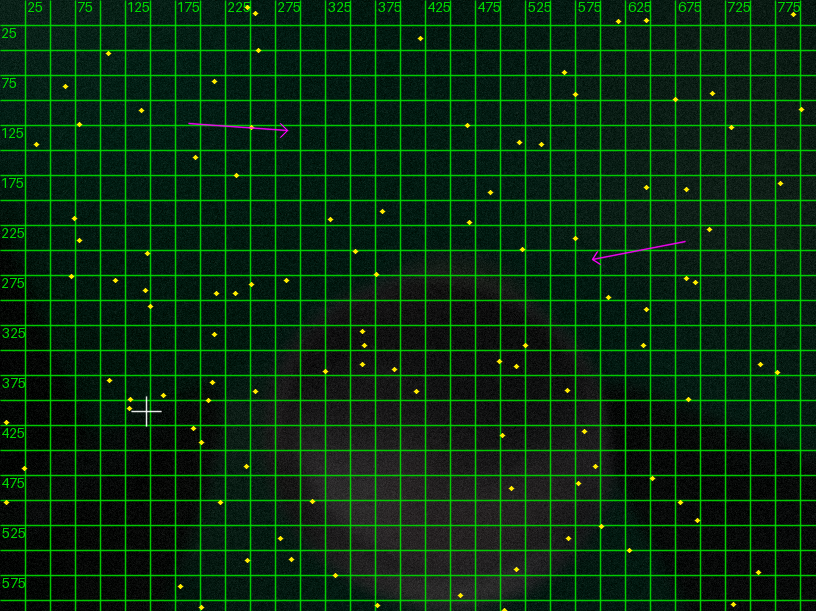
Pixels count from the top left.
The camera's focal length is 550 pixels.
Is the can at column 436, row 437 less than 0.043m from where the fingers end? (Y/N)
Y.

